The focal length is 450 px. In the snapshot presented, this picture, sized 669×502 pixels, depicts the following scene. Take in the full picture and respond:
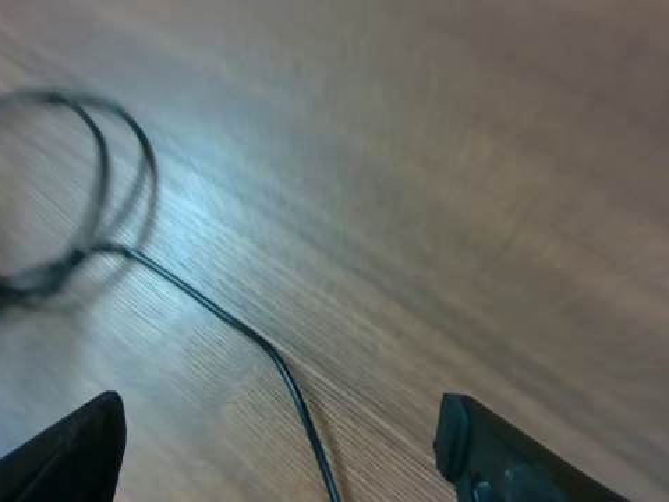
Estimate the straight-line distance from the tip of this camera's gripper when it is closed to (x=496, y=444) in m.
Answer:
0.041

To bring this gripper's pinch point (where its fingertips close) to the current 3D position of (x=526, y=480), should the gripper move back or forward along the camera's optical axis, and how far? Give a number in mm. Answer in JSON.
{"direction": "back", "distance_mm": 26}

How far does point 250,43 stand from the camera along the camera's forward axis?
250 millimetres

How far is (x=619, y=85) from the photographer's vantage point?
0.760 ft

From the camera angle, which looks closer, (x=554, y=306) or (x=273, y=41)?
(x=554, y=306)

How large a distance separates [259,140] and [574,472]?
7.78 inches

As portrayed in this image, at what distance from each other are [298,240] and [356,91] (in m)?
0.087

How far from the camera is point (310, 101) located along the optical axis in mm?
235

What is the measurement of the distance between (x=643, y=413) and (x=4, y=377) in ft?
0.877

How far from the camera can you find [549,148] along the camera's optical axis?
0.222m

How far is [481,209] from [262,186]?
10.3cm

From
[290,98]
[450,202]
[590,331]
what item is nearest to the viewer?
[590,331]

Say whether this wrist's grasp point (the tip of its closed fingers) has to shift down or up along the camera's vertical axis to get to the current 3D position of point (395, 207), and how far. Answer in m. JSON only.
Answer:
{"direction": "up", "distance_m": 0.055}

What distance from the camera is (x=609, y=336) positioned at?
19.2 centimetres

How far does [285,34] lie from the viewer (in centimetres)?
25.1

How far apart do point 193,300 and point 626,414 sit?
0.180 m

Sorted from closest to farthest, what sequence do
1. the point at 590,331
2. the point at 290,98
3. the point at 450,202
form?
the point at 590,331 < the point at 450,202 < the point at 290,98

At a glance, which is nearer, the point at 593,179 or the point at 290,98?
the point at 593,179

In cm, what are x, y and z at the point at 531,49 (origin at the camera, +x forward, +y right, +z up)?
(24.1, 10.0, 10.3)

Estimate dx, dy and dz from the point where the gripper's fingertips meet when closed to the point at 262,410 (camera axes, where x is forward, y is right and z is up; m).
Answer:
(0.091, -0.020, -0.032)

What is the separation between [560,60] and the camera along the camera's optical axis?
238 mm

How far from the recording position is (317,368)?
0.190 meters

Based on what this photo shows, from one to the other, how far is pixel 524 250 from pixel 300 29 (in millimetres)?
167

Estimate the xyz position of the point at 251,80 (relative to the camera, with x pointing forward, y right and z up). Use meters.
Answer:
(0.242, -0.045, 0.093)

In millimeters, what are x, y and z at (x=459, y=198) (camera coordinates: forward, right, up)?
(214, 57, 24)

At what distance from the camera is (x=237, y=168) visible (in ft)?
0.734

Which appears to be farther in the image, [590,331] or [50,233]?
[50,233]
